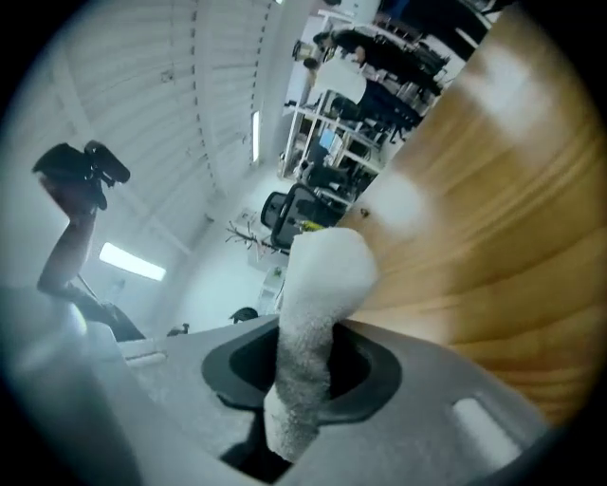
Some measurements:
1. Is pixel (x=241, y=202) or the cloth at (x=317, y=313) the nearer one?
cloth at (x=317, y=313)
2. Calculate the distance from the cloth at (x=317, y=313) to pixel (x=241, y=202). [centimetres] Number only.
362
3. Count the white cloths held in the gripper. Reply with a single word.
One
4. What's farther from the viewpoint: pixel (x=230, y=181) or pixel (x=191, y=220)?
pixel (x=230, y=181)
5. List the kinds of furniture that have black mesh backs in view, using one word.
Chairs
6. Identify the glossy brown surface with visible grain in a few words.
A wooden tabletop
